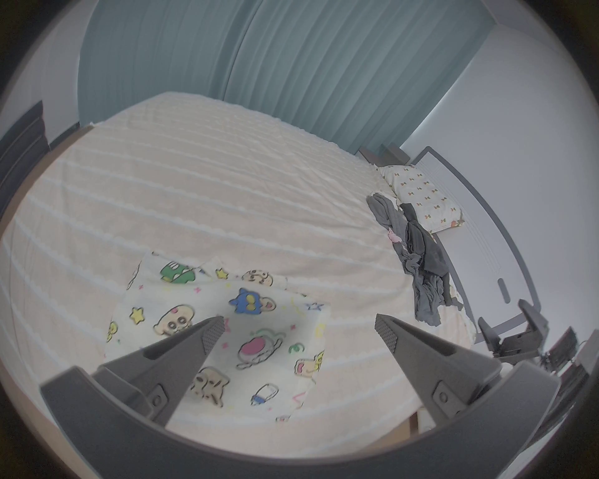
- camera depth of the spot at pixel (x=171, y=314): 15.0 cm
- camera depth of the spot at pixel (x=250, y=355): 16.0 cm
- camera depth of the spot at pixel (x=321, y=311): 21.9 cm
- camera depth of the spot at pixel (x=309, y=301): 24.2 cm
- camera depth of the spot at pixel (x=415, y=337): 5.6 cm
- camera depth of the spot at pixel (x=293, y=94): 97.1 cm
